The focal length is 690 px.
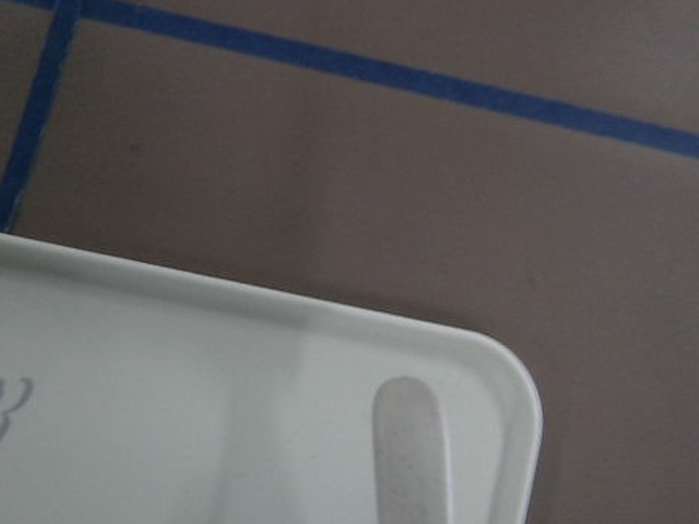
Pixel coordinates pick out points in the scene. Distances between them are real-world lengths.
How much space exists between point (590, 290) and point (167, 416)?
0.554ft

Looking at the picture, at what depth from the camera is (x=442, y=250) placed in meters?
0.269

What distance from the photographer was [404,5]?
0.914ft

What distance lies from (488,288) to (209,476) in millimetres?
126

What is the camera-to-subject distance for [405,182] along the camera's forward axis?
27.1cm

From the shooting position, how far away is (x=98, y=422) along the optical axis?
255 mm

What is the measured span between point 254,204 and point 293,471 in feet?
0.334

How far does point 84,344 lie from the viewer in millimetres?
257

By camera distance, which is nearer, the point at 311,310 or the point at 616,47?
the point at 311,310

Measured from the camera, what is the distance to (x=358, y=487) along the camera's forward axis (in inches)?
10.07

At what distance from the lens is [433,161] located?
0.272 meters

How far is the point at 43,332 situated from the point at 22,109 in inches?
3.42

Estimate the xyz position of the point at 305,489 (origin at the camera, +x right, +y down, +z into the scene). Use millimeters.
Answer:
(-16, 84, 255)

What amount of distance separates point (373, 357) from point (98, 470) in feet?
0.353

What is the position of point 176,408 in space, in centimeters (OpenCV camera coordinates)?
(-6.4, 5.4, 25.6)

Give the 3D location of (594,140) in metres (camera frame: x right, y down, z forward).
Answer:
(0.100, -0.049, 0.276)

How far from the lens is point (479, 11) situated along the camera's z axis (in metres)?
0.279

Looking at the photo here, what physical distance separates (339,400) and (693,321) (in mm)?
144

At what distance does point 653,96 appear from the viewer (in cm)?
27.8

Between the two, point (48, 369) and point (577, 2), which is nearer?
point (48, 369)

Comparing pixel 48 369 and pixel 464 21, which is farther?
pixel 464 21
